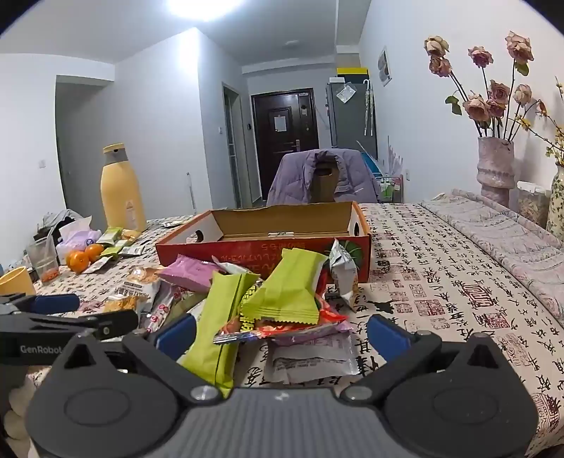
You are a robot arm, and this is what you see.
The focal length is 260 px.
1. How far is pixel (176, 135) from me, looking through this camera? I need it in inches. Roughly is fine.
Around 105 inches.
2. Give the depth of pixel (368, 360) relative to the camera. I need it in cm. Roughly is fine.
Around 22 centimetres.
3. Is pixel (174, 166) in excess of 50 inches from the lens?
Yes.
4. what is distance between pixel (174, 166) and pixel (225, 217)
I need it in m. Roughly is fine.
They're about 2.70 metres apart.
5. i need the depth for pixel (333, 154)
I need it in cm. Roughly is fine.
Around 127 centimetres.
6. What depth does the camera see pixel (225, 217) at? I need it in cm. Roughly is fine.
59 centimetres from the camera.
